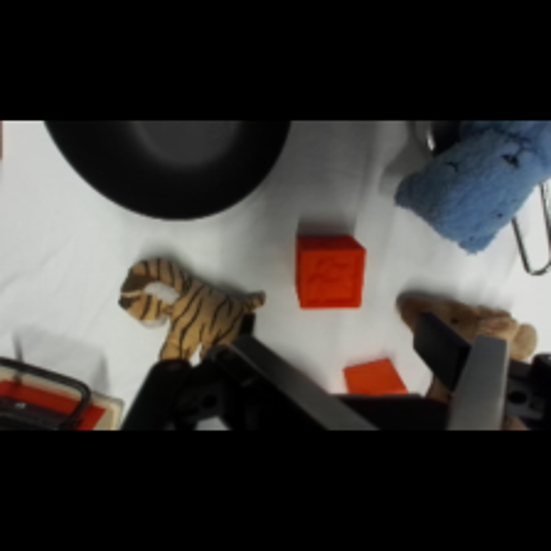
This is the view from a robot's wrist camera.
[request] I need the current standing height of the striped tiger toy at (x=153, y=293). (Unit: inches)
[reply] 2.5
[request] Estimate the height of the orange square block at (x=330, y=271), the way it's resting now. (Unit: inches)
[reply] 1.9
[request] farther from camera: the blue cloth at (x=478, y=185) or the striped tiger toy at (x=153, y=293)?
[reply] striped tiger toy
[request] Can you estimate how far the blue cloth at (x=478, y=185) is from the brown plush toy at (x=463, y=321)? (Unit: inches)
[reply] 5.9
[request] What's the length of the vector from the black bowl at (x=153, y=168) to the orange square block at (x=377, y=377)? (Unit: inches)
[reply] 12.4
